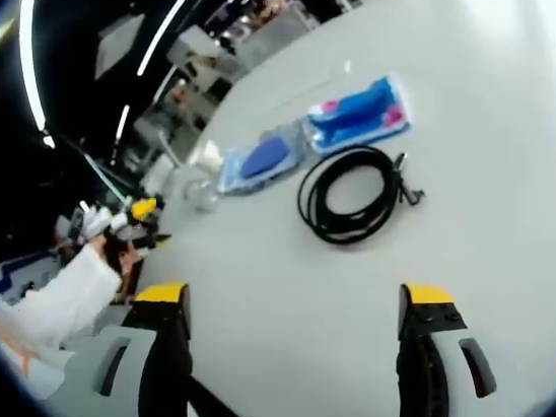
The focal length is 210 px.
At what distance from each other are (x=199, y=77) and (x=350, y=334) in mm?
3541

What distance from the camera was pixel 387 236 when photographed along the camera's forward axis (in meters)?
0.168

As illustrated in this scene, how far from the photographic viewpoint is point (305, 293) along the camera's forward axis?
0.199 metres

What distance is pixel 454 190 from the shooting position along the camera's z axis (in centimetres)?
13.7

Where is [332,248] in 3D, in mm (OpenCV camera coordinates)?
(52, 39, 203)

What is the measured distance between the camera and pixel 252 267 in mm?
269

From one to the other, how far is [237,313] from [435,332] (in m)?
0.237

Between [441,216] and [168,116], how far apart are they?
15.765 ft

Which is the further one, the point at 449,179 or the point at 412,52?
the point at 412,52

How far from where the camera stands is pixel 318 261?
0.207 m

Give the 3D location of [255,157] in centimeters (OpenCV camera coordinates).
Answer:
(-4.2, -9.1, 37.9)

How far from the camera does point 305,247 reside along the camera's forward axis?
0.743 feet

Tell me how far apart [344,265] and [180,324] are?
15.0cm

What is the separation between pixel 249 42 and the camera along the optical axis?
90.6cm

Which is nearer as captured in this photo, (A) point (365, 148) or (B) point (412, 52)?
(A) point (365, 148)

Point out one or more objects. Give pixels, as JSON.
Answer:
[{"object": "coiled black cable", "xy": [351, 196]}]

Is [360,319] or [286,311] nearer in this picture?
[360,319]

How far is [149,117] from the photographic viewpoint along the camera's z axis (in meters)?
3.701
